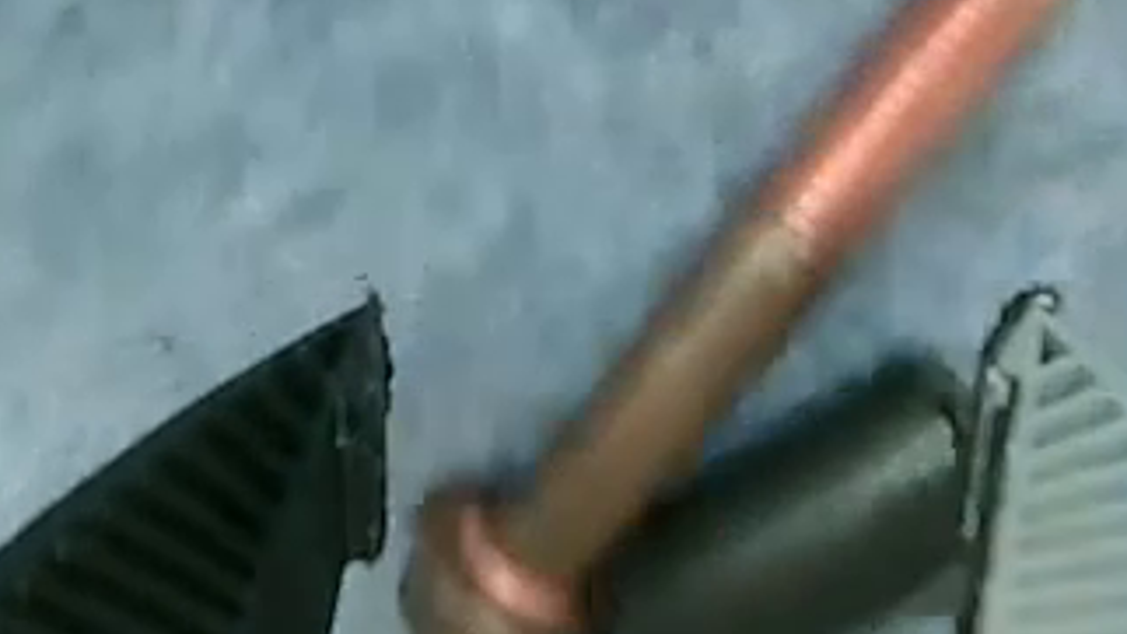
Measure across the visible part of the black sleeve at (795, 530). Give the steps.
True size ≈ 1.7 cm
Endpoints: (747, 448), (855, 633)
Size in the image = √((855 - 747)² + (633 - 448)²) = 214 px
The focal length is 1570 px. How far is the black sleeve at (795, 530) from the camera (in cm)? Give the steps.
Depth = focal length × true size / size in the image = 1570 × 1.7 / 214 = 12.5 cm
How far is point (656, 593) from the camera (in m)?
0.135
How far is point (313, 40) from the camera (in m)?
0.128
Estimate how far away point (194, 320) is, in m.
0.141
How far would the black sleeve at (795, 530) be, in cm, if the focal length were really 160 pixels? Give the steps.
Depth = focal length × true size / size in the image = 160 × 1.7 / 214 = 1.3 cm
